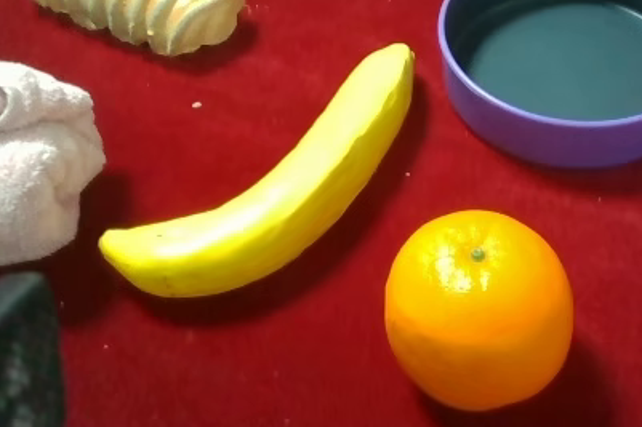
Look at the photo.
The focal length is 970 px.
For the orange at (481, 306), the width is 0.073m.
The actual distance between the pan at (580, 50) and the orange at (481, 306) is close to 0.225m.
Depth comparison of the orange at (481, 306) and the pan at (580, 50): the farther is the pan.
